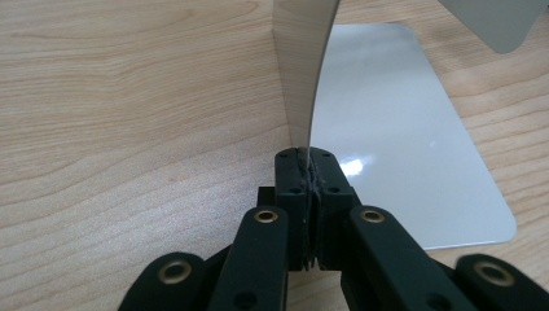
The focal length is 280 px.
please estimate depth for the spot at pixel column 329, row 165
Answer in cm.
about 8.8 centimeters
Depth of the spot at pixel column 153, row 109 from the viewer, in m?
about 0.133 meters
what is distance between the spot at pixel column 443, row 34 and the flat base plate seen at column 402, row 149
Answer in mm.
about 101 millimeters
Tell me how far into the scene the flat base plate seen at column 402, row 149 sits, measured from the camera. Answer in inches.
about 5.0 inches
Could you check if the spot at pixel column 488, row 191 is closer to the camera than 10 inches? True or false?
true
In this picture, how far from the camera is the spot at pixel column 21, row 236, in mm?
about 99 millimeters
